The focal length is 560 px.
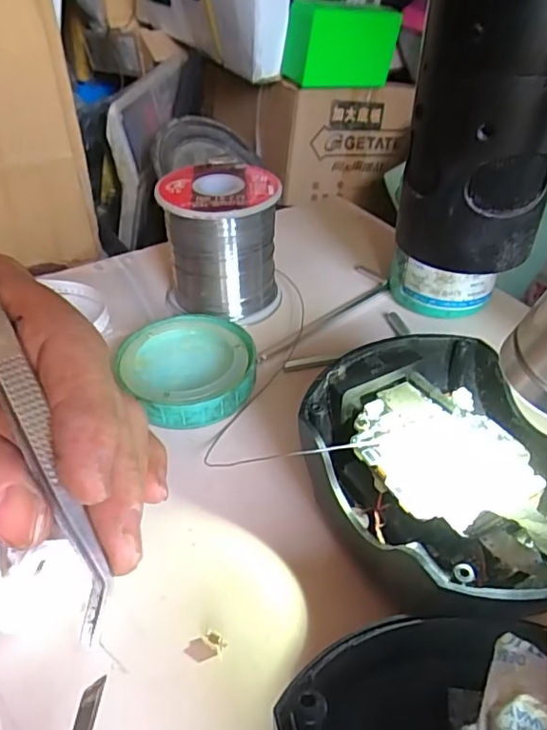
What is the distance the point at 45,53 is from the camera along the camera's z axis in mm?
654

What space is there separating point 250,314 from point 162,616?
167mm

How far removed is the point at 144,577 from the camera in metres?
0.199

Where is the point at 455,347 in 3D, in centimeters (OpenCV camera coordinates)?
(7.4, -0.7, 22.7)

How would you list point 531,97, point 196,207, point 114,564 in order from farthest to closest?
point 196,207 > point 114,564 > point 531,97

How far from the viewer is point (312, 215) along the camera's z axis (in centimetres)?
40.9

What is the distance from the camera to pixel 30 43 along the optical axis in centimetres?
64.8

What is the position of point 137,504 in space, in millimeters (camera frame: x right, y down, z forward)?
(-36, 37, 150)

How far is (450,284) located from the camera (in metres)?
0.294

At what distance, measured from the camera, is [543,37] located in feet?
0.296

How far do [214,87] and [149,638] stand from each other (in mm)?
892

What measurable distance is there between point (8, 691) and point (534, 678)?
0.149 metres

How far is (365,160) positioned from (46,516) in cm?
85.6

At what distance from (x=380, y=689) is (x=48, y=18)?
29.42 inches

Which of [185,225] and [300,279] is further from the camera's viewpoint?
[300,279]

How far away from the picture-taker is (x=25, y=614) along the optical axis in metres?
0.181

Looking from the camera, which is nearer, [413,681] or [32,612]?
[413,681]

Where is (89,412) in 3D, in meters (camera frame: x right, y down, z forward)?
(-0.046, 0.012, 0.141)

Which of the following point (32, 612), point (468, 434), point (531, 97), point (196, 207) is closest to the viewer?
point (531, 97)

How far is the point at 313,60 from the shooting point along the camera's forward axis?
77.2 cm

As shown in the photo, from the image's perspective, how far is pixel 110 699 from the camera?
0.552 ft

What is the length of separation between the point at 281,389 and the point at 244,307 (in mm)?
59

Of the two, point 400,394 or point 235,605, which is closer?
point 235,605
